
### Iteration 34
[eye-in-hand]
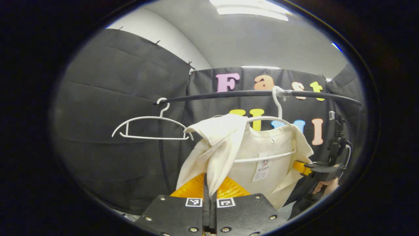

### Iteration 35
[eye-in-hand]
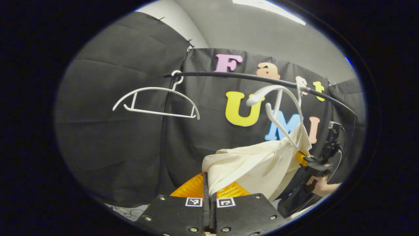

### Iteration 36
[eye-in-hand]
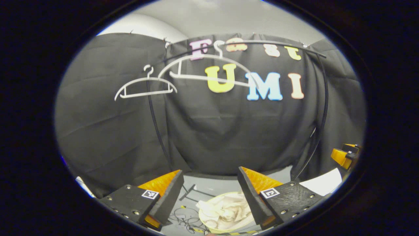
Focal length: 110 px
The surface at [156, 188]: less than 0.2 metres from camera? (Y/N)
Y
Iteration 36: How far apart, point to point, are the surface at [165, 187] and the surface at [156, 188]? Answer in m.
0.011 metres
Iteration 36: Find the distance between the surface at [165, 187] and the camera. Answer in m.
0.089 metres
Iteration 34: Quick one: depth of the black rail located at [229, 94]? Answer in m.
0.306 metres
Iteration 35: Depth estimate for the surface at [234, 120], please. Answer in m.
0.789 metres
